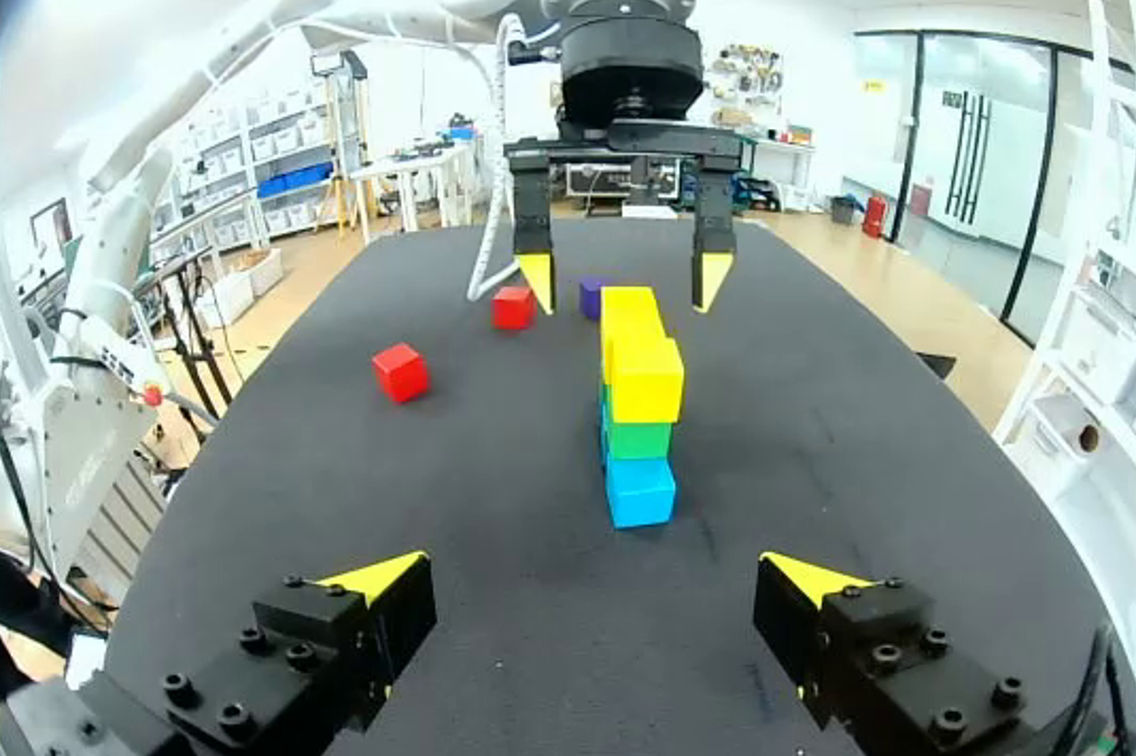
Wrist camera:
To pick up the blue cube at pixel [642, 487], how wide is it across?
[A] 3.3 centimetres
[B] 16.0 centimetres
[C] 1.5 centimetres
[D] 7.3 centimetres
[A] 3.3 centimetres
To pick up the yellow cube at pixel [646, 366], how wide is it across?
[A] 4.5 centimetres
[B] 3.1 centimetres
[B] 3.1 centimetres
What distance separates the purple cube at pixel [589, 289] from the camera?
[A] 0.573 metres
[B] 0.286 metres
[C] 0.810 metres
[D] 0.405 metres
[D] 0.405 metres
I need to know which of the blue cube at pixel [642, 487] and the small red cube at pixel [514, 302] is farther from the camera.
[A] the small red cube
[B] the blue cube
[A] the small red cube
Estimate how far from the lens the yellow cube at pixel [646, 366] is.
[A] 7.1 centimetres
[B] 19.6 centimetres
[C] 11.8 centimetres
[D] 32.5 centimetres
[B] 19.6 centimetres
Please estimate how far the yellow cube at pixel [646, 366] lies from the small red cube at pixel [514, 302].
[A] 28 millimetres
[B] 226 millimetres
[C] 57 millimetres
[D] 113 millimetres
[B] 226 millimetres
